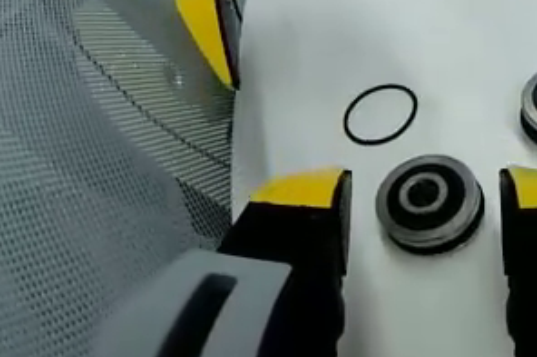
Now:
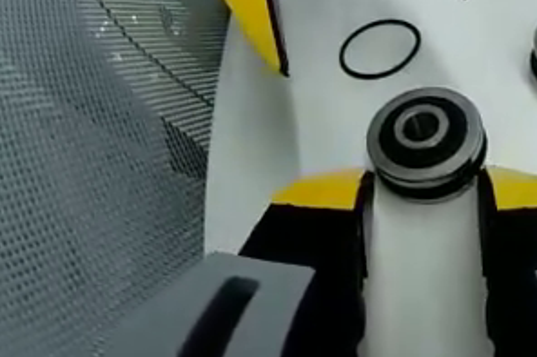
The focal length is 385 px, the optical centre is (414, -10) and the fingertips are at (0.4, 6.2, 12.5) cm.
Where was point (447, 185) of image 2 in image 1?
[450, 242]
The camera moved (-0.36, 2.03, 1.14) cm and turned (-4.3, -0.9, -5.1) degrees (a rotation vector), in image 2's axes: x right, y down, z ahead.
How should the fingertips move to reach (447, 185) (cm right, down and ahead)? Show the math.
Match in image 1: (450, 242)
Lens distortion: too large to triangulate
Depth by eye ~ 11.4 cm
Right of the camera ~ 1.1 cm
Down from the camera ~ 6.4 cm
Offset = (right, down, depth) - fingertips = (1.1, 6.4, 11.4) - (0.4, 6.2, 12.5) = (0.7, 0.2, -1.1) cm
Would closing now pinch that exact spot? yes
